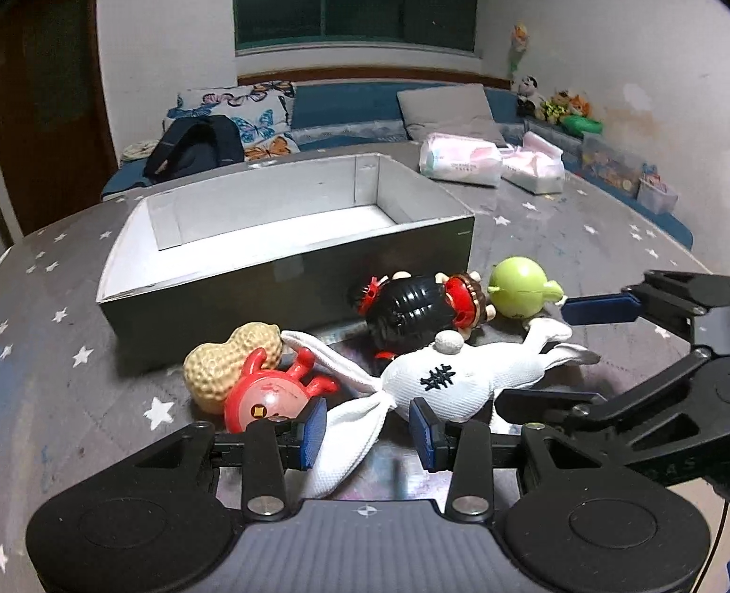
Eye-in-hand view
The range from the camera to the surface at x=458, y=75 is 230.0 centimeters.
Of the surface at x=590, y=426 and the tan peanut-shaped toy near x=225, y=366, the lower depth value goes to the surface at x=590, y=426.
The distance from the surface at x=159, y=311 to the tan peanut-shaped toy near x=225, y=366 is 6.5 centimeters.
From where the picture was taken, the surface at x=86, y=326 is about 26.3 centimeters away.
Seen from the camera, the surface at x=159, y=311 lies at a depth of 19.9 centimeters.
